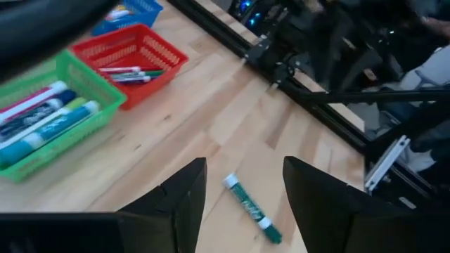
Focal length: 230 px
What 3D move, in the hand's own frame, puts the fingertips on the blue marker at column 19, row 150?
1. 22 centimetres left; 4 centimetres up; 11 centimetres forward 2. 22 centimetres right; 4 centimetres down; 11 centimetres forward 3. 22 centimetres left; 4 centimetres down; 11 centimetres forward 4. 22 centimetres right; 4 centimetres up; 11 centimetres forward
3. 22 centimetres left; 4 centimetres down; 11 centimetres forward
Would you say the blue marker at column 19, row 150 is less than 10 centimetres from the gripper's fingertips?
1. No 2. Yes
1. No
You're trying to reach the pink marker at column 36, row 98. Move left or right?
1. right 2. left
2. left
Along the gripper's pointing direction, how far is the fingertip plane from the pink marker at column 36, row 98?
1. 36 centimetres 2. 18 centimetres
2. 18 centimetres
